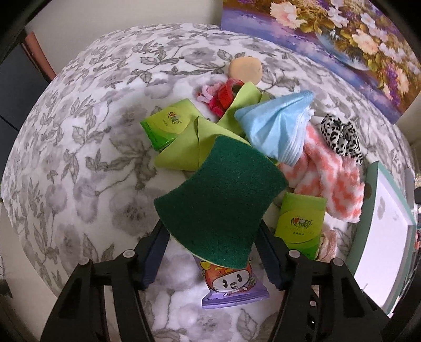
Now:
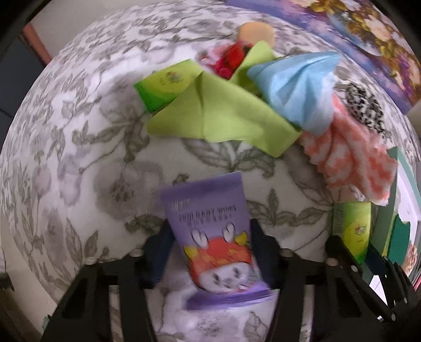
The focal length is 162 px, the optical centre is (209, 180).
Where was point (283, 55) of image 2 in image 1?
[270, 86]
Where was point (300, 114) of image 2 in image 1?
[275, 150]
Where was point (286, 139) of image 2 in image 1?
hidden
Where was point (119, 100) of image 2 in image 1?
[127, 133]
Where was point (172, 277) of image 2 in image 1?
[176, 280]
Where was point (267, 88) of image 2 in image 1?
[249, 130]
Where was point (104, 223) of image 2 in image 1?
[120, 238]
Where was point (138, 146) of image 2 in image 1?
[147, 176]
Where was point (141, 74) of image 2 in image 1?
[145, 109]
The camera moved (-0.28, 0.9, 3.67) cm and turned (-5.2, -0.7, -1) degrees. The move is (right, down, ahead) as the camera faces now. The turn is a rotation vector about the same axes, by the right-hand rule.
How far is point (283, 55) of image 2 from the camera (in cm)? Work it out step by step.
Same point in image 1: (270, 86)
Lens distortion: too large to triangulate
Estimated depth ≈ 15.7 cm
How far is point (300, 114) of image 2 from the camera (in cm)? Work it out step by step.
Same point in image 1: (275, 150)
Lens distortion: too large to triangulate
Estimated depth ≈ 9.5 cm
